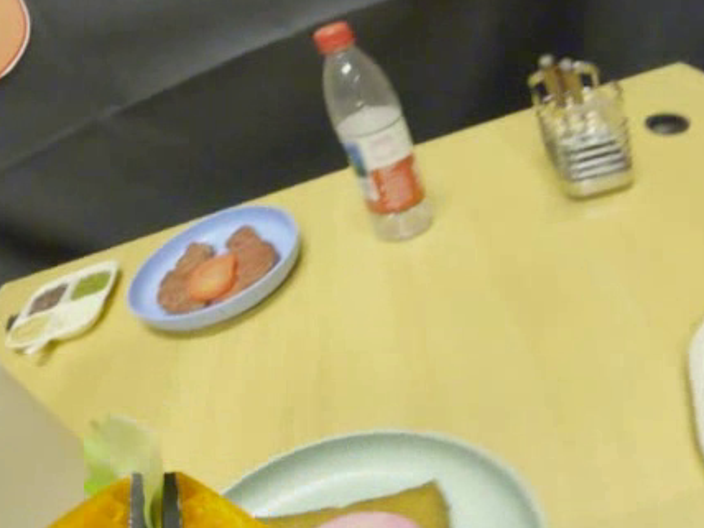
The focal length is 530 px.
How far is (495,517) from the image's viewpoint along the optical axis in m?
0.241

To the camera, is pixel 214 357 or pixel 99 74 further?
pixel 99 74

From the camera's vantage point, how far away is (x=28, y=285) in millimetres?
740

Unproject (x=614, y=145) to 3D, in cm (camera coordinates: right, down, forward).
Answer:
(26.5, -12.1, 45.4)

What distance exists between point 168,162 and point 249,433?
0.573 meters

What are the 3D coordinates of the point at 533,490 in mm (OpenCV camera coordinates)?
(114, 142, 261)

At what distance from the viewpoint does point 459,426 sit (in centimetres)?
32.3

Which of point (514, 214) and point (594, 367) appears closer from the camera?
point (594, 367)

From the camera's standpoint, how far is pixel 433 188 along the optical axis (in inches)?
24.53

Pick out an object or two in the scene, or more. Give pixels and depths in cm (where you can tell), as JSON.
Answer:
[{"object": "water bottle", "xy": [377, 137]}, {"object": "small compartment tray", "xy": [63, 305], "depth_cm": 59.8}, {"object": "wooden table", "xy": [558, 334], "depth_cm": 36.7}, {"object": "clear utensil holder", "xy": [583, 132]}]

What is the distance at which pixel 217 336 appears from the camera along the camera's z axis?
0.496 metres

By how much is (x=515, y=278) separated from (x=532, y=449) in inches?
7.37

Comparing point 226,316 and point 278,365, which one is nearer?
point 278,365

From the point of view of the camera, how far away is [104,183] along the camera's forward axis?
78.4 centimetres

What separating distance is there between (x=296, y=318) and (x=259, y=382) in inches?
3.49

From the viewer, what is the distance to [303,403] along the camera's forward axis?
0.386 meters

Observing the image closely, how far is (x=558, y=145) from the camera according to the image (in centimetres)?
47.7

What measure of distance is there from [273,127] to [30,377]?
536 millimetres
